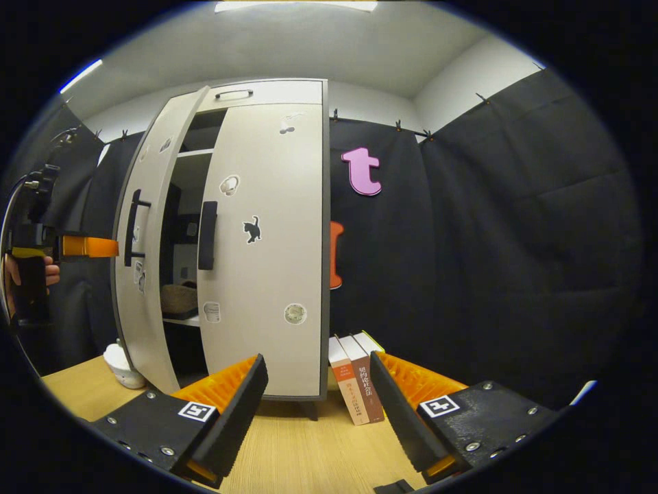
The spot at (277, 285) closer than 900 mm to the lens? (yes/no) Yes.
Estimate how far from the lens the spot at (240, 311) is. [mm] 396 mm.
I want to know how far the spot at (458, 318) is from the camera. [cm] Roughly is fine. 83 cm.
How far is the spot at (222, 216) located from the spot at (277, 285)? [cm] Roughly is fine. 20 cm.
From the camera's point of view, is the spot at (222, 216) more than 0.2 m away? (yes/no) Yes.
